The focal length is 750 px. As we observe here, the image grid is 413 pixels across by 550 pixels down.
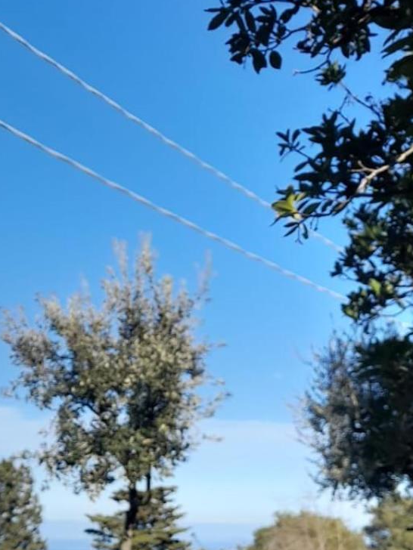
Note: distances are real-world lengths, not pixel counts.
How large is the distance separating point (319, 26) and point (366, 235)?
1312 millimetres

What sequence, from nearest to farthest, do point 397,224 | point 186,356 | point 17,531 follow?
point 397,224, point 186,356, point 17,531

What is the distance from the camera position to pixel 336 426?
54.7ft

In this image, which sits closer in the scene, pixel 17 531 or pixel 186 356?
pixel 186 356

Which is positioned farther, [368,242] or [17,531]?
[17,531]

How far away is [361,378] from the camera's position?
5.92m

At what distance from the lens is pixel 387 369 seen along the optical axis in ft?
14.2

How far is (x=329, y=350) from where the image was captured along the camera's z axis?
1754cm

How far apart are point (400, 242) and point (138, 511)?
8.53 m

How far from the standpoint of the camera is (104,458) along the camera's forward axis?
1115 cm

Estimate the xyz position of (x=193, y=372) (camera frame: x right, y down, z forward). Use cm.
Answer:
(-22, 161, 1203)

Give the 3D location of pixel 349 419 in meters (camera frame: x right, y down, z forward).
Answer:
(3.19, 3.26, 16.45)

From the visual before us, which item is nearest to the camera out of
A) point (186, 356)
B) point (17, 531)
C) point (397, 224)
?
point (397, 224)

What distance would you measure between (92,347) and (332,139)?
8.78 metres

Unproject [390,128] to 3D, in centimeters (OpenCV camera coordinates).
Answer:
(75, -58, 316)

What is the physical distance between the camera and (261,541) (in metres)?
25.0

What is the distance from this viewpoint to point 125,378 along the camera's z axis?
1128cm

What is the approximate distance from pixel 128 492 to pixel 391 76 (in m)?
9.75

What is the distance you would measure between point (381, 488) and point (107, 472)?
300 inches

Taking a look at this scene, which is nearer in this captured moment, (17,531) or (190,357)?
(190,357)

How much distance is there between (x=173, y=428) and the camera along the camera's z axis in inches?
452

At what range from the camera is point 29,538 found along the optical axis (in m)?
17.2

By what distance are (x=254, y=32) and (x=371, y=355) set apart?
153 cm
